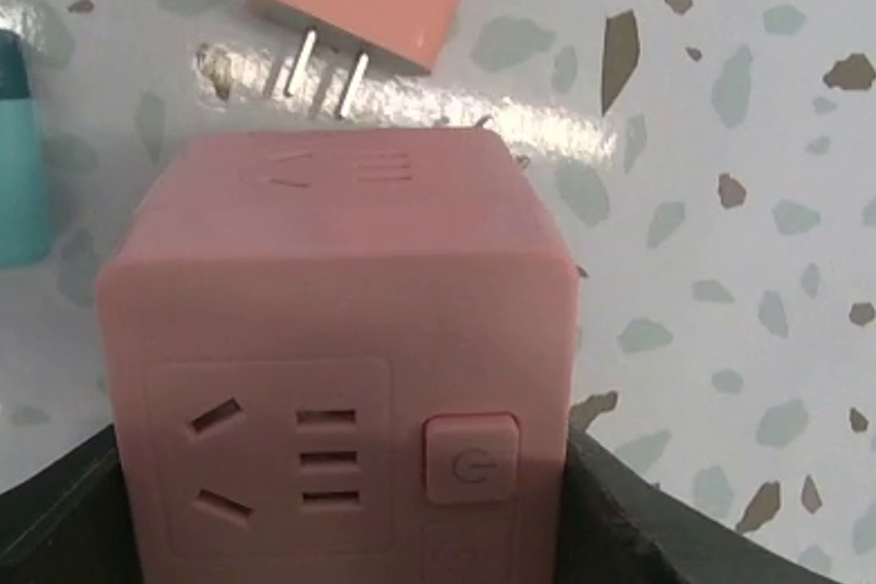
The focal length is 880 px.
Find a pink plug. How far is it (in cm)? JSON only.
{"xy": [340, 389], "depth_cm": 10.6}
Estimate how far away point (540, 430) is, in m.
0.111
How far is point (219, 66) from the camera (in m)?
0.197
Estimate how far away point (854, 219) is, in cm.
26.3
